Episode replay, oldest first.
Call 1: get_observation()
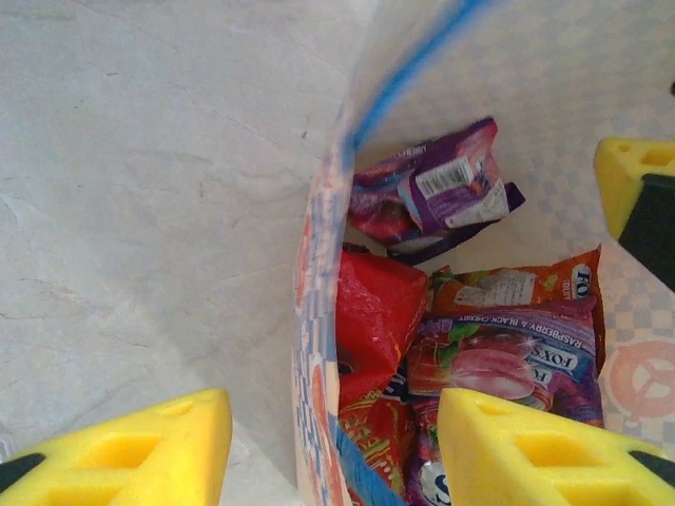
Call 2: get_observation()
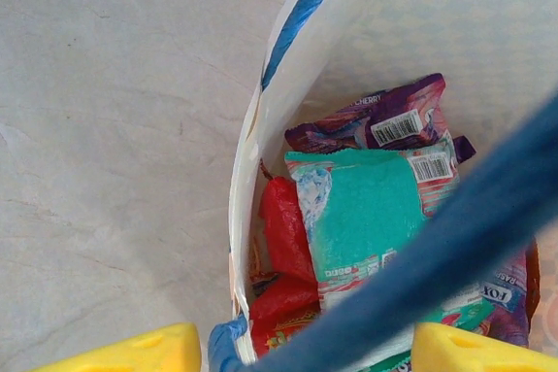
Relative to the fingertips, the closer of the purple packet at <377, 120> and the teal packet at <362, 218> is the teal packet.
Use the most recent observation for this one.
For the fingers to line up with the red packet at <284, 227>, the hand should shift 12 millimeters left.
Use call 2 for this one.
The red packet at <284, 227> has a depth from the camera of 236 millimeters.
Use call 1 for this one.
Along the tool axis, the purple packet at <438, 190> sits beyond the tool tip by 203 millimeters.
